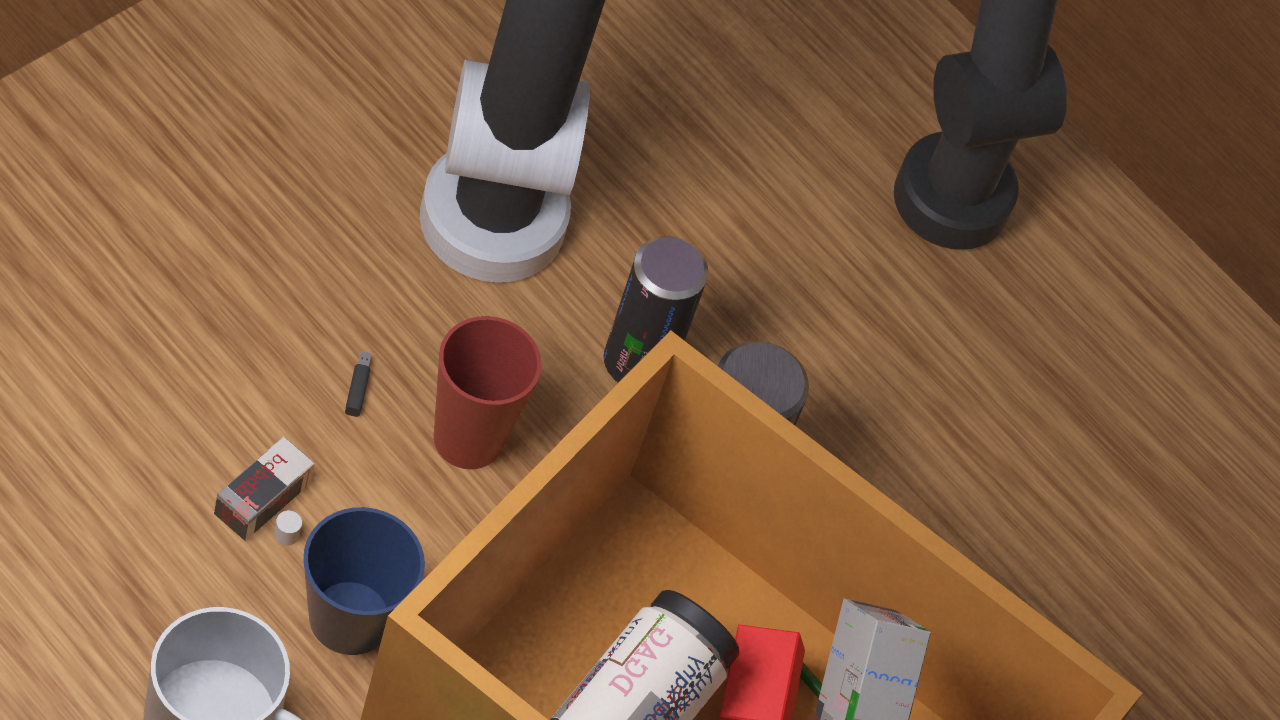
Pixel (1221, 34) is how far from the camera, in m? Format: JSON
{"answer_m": 3.72}
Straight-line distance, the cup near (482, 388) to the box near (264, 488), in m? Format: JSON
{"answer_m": 0.18}
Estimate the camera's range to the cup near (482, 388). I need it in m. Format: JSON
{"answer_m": 2.52}
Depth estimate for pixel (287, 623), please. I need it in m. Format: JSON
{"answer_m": 2.43}
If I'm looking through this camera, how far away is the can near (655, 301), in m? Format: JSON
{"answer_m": 2.48}
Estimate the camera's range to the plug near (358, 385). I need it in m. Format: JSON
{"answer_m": 2.53}
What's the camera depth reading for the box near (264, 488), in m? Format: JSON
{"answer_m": 2.45}
